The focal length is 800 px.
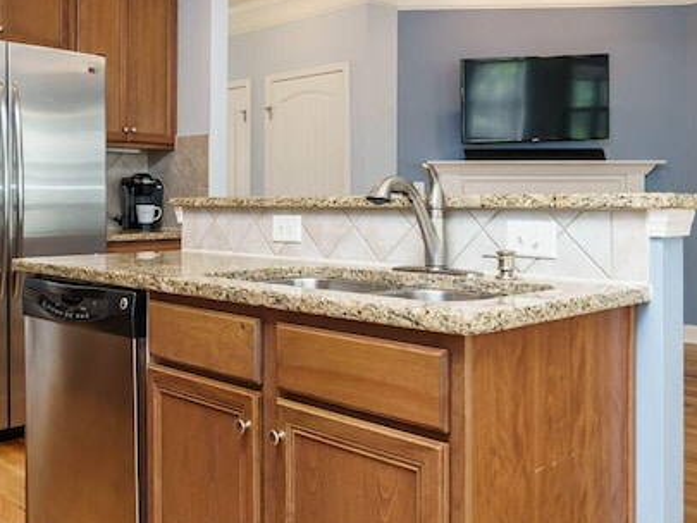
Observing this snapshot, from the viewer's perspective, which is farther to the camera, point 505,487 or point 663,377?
point 663,377

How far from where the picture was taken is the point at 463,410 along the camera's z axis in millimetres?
1278

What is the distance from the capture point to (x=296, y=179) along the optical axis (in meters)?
6.17

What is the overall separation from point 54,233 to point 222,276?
1.88 m

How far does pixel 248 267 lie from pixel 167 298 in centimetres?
31

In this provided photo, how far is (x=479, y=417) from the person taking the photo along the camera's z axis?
4.27 ft

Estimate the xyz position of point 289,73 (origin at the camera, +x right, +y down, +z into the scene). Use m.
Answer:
(-0.46, -1.46, 6.16)

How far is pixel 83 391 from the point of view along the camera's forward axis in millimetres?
2010

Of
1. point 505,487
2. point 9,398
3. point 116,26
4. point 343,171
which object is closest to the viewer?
point 505,487

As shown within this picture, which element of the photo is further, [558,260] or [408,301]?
[558,260]

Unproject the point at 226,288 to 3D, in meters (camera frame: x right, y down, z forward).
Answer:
(-0.25, 0.05, 1.62)

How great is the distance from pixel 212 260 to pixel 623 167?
4336 millimetres

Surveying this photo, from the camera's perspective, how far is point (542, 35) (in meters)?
6.08

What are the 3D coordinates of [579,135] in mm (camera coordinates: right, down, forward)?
(1653, -916, 5935)

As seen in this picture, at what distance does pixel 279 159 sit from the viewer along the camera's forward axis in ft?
20.6

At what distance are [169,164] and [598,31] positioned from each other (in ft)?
11.2

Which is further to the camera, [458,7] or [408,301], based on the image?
[458,7]

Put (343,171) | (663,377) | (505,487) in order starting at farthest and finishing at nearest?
(343,171) > (663,377) > (505,487)

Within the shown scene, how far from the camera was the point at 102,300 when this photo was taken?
75.8 inches

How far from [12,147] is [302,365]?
7.72 feet

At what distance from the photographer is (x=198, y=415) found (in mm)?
1740

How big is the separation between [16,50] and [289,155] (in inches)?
120

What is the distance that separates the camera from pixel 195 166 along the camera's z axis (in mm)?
4376
